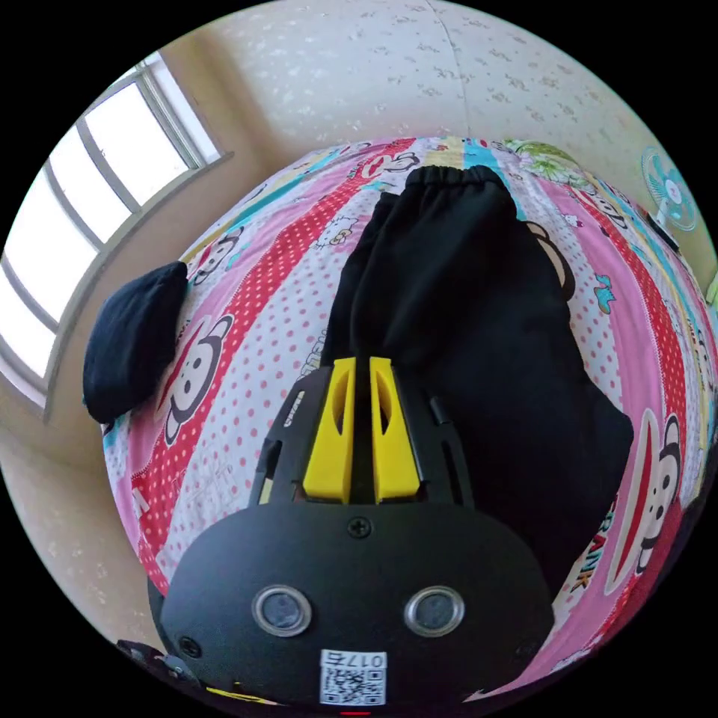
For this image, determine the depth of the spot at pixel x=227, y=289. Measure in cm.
38.0cm.

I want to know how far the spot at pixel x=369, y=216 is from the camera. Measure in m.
0.343m.

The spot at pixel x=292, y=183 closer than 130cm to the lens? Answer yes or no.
Yes.

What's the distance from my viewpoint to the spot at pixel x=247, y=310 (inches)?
12.3in.

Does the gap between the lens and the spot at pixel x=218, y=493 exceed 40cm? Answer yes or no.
No.

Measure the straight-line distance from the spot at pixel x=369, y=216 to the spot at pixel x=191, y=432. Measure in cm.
47.9cm.

